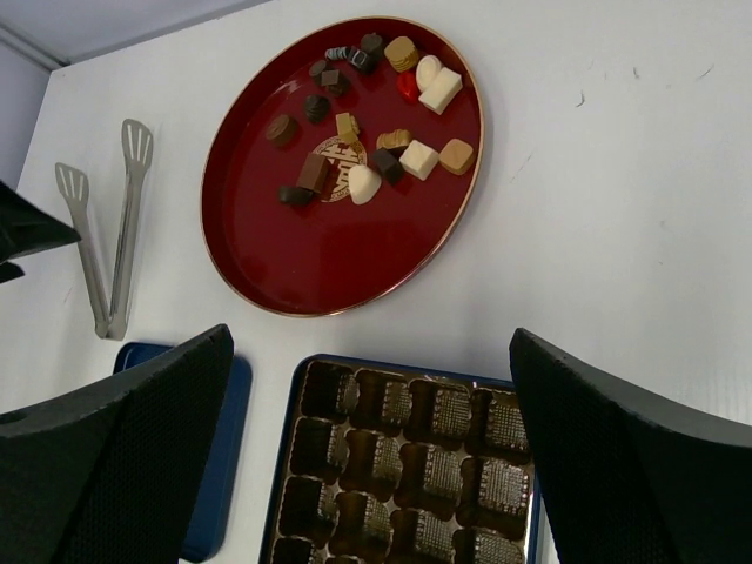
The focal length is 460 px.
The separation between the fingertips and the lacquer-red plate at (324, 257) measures 0.286 m.
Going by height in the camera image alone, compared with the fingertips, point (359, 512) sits lower.
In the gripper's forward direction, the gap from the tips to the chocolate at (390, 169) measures 0.247 m.
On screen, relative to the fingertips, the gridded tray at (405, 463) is lower.
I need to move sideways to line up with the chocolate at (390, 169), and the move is 0.013 m to the right.
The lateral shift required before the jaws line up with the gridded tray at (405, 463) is 0.022 m to the right.
